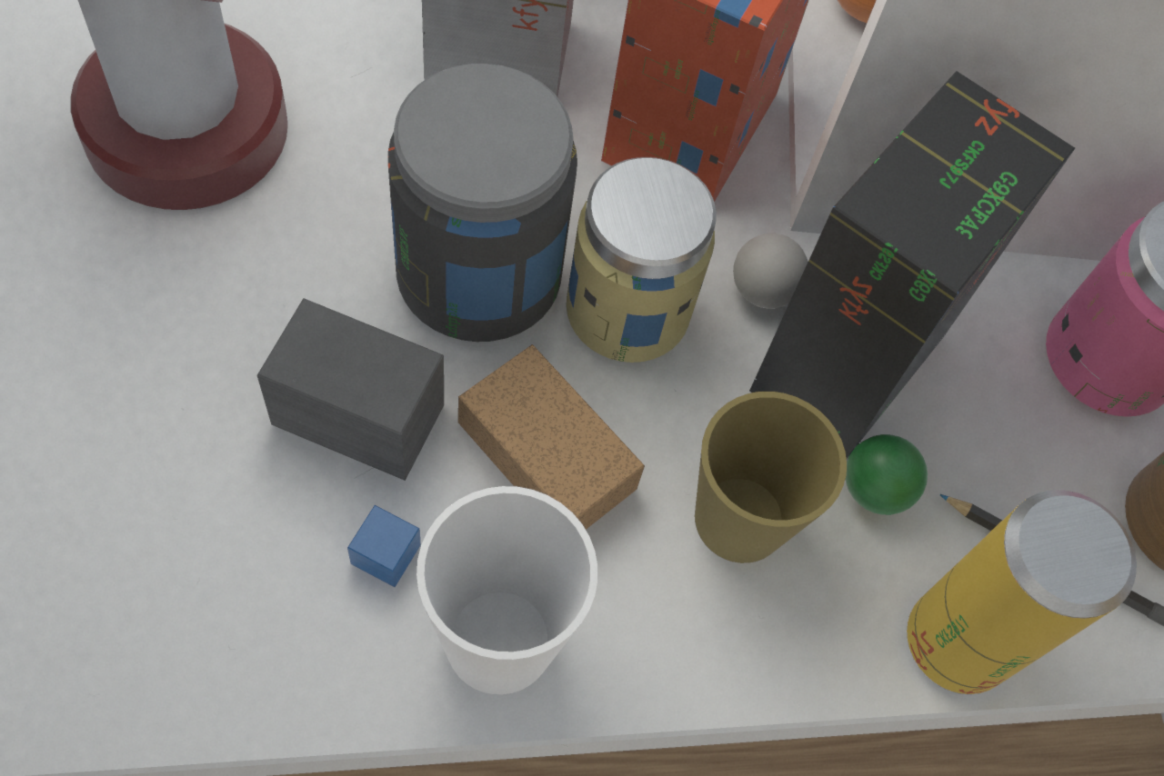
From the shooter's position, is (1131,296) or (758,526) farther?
(1131,296)

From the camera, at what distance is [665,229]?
1.991 ft

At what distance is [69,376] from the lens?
2.146 feet

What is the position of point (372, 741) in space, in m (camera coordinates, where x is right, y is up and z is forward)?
(-0.094, -0.159, 0.588)

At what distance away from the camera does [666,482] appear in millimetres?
657

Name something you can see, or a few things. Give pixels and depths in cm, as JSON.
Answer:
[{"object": "jar", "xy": [640, 258], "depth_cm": 59.9}, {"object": "can", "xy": [1022, 591], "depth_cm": 51.1}]

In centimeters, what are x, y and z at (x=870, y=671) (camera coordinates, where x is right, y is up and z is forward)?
(13.7, -13.5, 62.3)

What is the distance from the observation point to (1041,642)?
53.8 centimetres

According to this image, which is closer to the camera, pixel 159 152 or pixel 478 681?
pixel 478 681

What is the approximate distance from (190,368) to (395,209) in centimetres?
14.0

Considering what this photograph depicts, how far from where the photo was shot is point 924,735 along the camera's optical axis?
122.1cm

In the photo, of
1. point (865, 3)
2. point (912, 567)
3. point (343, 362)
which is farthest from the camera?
point (865, 3)

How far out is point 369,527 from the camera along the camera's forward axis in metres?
0.607

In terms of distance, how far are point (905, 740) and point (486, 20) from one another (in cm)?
82.1

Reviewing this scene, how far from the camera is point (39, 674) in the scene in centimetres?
58.8

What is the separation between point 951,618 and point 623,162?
25.6 cm

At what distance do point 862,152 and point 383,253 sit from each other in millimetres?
256

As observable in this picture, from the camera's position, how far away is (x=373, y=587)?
2.033ft
